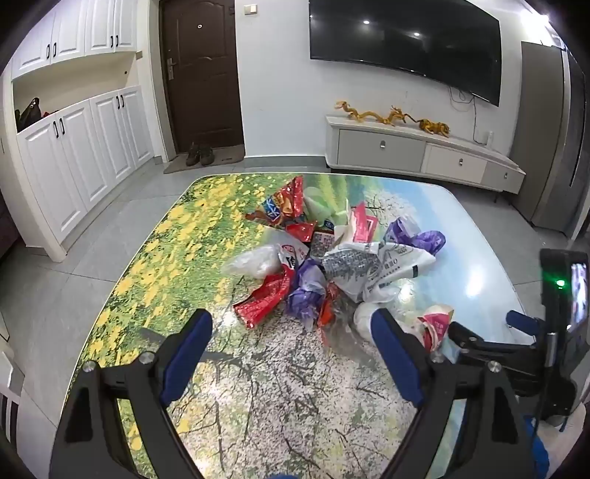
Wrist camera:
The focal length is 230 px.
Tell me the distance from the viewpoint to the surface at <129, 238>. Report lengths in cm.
approx. 107.6 centimetres

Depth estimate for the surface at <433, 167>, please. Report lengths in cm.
approx. 128.6 centimetres

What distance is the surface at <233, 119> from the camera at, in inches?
approx. 77.2 inches

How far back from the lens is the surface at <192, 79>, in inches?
approx. 65.7 inches

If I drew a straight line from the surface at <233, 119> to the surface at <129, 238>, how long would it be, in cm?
approx. 152.0 centimetres

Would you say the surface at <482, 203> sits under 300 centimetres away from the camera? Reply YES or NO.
YES

